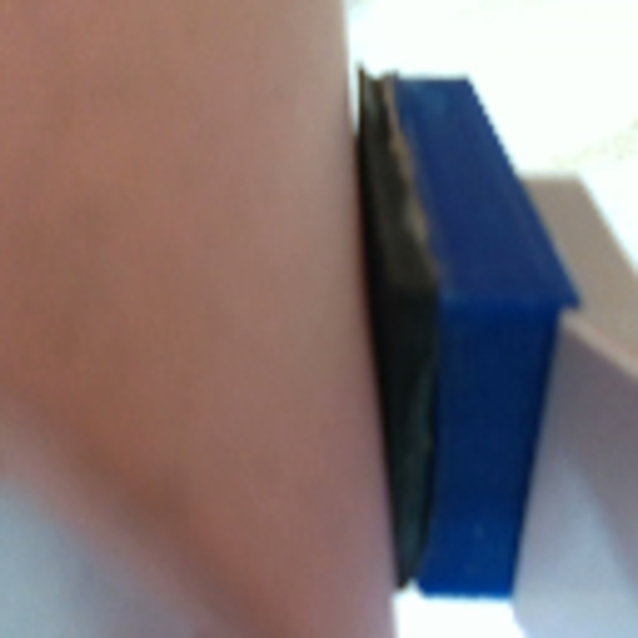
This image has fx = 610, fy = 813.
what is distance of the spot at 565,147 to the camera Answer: Somewhere near 149mm.
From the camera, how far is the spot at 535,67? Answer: I'd say 139mm.
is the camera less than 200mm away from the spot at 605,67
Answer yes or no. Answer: yes
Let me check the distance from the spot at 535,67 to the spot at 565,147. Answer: I get 19mm.
